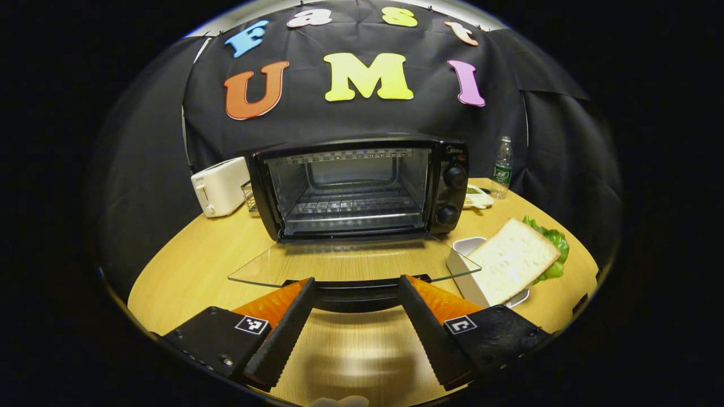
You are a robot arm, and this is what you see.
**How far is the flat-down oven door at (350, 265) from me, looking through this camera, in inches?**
Estimated at 10.2 in.

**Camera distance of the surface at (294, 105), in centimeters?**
49.9 cm or so.

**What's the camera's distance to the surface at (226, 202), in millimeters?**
It's 394 mm away.

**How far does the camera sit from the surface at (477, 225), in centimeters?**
31.3 cm.

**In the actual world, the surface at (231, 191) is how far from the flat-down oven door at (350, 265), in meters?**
Estimated: 0.406 m.

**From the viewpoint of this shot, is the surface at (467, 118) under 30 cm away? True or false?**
False

